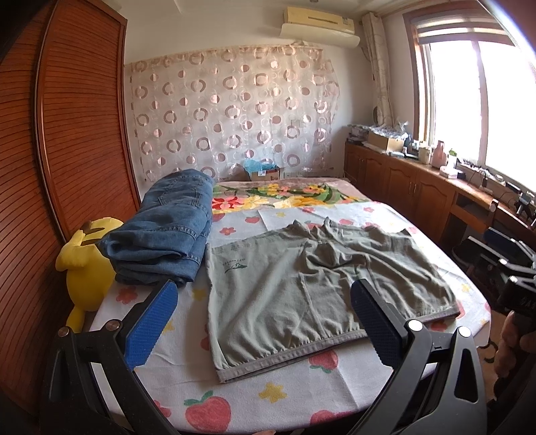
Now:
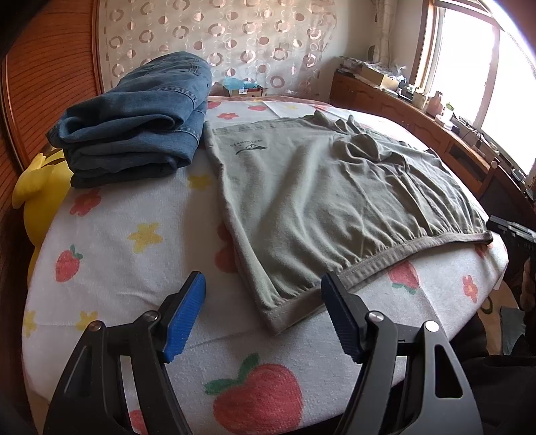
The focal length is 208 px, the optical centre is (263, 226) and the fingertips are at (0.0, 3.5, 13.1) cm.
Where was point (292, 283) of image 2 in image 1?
[236, 359]
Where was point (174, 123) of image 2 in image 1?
[181, 256]
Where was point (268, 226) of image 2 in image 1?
[230, 328]
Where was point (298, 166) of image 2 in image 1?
[261, 284]
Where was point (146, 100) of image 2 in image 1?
[161, 239]
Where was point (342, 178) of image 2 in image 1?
[295, 289]
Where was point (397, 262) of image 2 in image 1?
[318, 351]
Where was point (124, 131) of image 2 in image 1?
[150, 258]
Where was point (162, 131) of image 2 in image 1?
[174, 259]
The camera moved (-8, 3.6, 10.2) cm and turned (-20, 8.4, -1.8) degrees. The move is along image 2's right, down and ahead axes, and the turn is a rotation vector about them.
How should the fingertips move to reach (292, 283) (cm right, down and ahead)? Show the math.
Match in image 1: (236, 359)
Lens distortion: significant, but it mostly cancels in the depth
Without the rotation = (236, 359) rotated by (20, -8.4, 1.8) degrees = (207, 273)
Shift in x = 207 - 292 = -85 px
Pixels from centre = 207 - 263 = -56 px
Depth = (focal length * move right - pixels from centre * move ahead) / shift = (208 * (-8) - (-56) * 10.2) / (-85) = (-1664 - (-571.2)) / (-85) = -1092.8 / (-85) = 12.9 cm
Right of the camera = (x - centre x) * depth / focal length = (292 - 263) * 12.9 / 208 = 1.8 cm
Down from the camera = (y - centre y) * depth / focal length = (283 - 226) * 12.9 / 208 = 3.5 cm
From the fingertips = (right, down, depth) - fingertips = (1.8, 3.5, 12.9) - (0.0, 3.5, 13.1) = (1.8, 0.0, -0.2) cm
Is that point where the fingertips would close? yes
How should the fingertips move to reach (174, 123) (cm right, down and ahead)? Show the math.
Match in image 1: (181, 256)
Lens distortion: too large to triangulate
Estimated depth ~ 16.1 cm
Right of the camera ~ -8.2 cm
Down from the camera ~ -9.5 cm
From the fingertips = (right, down, depth) - fingertips = (-8.2, -9.5, 16.1) - (0.0, 3.5, 13.1) = (-8.2, -13.0, 3.0) cm
Is that point where the fingertips would close? no
